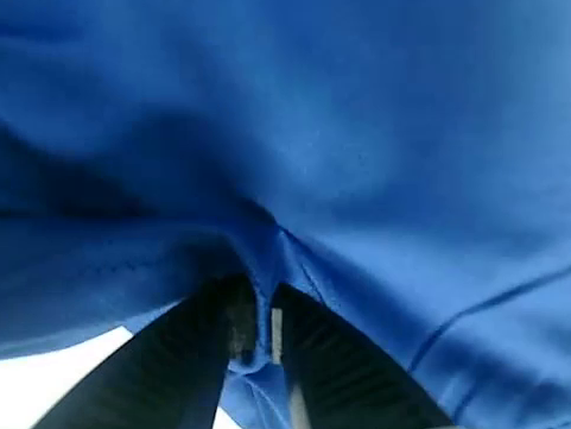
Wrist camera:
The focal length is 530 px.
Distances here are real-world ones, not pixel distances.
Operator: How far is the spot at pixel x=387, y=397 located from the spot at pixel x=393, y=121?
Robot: About 5.8 centimetres, straight-line.
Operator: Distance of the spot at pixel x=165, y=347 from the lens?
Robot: It's about 10.4 centimetres away.
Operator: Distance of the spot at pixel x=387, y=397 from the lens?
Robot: About 9.1 centimetres from the camera.
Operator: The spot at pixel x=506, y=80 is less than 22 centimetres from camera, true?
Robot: yes
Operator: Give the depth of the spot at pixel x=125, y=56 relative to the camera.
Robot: Estimated at 11.7 centimetres.
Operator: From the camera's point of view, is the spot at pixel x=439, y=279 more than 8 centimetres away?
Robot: yes
